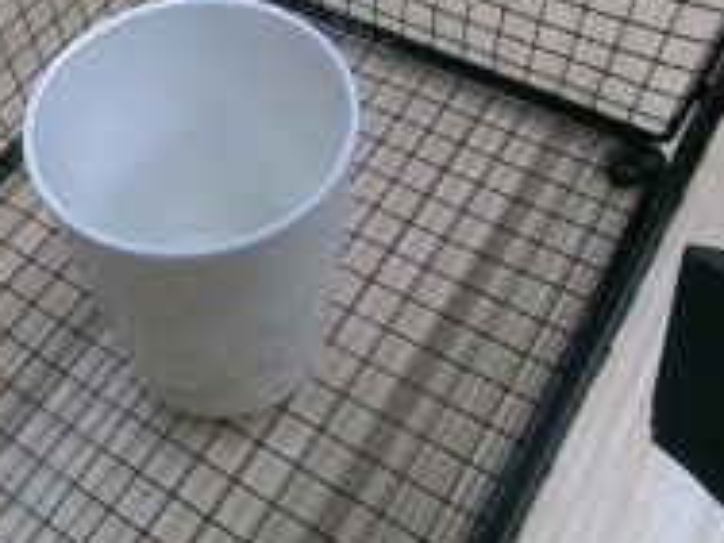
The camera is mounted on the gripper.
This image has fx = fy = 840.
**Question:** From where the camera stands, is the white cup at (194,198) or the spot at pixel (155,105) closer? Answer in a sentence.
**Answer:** Of the two, the white cup at (194,198) and the spot at pixel (155,105), the one nearest the camera is the spot at pixel (155,105).

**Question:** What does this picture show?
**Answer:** It shows a plain white cup standing in a black wire mesh container on a light, wood-like surface.

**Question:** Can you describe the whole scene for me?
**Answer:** An empty-looking white cup stands upright inside a black wire mesh basket or tray. The basket rests on a pale surface that looks like light wood, visible through the mesh. At the right edge there is a dark black shape, probably part of the gripper.

